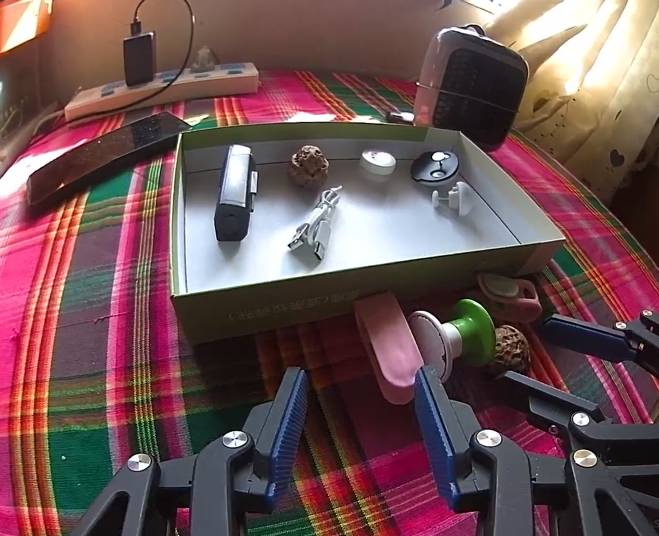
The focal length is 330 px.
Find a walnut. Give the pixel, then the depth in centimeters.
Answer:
(511, 350), 13.6 centimeters

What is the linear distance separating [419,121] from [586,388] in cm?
29.0

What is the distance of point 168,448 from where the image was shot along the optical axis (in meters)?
0.11

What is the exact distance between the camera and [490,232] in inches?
9.01

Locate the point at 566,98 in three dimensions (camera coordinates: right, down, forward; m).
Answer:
(0.459, -0.354, 0.471)

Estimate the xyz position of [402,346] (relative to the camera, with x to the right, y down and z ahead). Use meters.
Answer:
(0.029, 0.032, 0.128)

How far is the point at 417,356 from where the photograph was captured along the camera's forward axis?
0.13m

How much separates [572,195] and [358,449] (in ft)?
1.32

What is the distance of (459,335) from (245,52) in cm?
52.2

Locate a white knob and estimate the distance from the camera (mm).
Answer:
(454, 197), 228 mm

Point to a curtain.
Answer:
[628,60]

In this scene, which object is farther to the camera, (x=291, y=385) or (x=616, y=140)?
(x=616, y=140)

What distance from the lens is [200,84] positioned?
1.077 feet

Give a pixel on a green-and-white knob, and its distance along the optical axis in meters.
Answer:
(459, 337), 0.133 meters

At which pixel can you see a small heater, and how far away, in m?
[473, 82], 0.271 m

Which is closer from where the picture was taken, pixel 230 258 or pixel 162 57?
pixel 230 258

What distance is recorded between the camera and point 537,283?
20.3 cm

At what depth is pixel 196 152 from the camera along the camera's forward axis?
0.698 feet

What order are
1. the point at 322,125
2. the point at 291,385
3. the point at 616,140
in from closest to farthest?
the point at 291,385 → the point at 322,125 → the point at 616,140

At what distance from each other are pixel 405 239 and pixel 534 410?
12.9 centimetres

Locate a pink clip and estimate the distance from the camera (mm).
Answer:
(389, 345), 129 mm

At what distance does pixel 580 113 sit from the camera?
538 millimetres

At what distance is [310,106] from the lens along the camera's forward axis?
0.35 meters
